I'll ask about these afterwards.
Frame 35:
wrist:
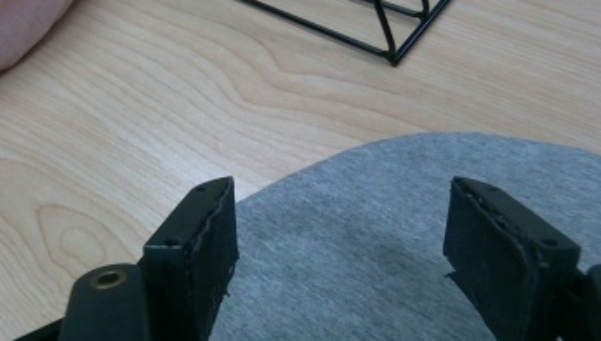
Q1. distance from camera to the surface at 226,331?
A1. 5.0 inches

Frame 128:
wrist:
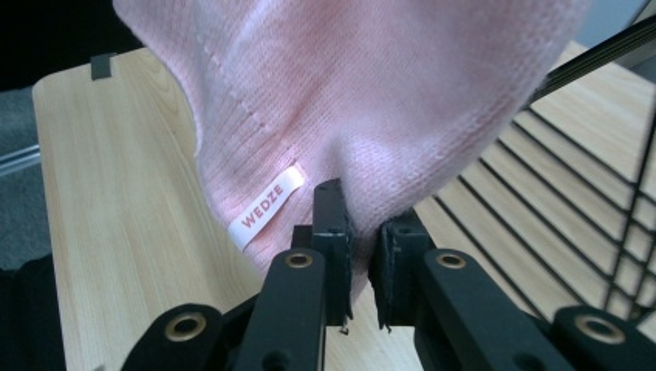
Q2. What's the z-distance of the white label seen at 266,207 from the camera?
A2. 4.7 inches

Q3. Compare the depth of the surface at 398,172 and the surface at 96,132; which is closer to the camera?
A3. the surface at 398,172

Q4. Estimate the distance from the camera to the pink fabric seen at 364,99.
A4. 3.9 inches

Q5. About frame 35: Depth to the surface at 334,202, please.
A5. 5.6 inches

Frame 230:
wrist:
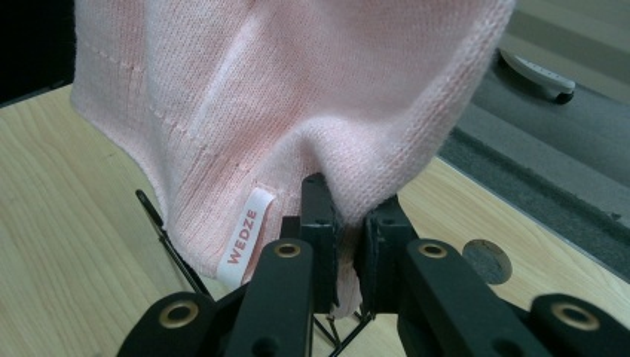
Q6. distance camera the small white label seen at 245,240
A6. 5.2 inches

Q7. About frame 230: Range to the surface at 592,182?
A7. 46.3 inches

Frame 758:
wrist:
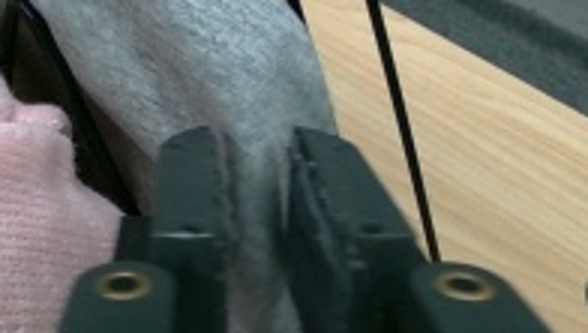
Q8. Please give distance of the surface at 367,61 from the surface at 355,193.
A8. 11.5 inches

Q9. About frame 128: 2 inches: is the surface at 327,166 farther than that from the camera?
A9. yes

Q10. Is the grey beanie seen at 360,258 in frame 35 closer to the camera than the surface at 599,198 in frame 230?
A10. yes

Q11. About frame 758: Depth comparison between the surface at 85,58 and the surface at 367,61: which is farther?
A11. the surface at 367,61

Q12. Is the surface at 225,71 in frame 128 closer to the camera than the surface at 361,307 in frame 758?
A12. no

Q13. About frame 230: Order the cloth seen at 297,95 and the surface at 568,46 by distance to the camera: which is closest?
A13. the cloth seen at 297,95

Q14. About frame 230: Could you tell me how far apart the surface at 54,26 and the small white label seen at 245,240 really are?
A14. 56.8 inches

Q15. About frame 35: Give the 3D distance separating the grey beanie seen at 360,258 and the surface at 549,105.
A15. 4.3 inches

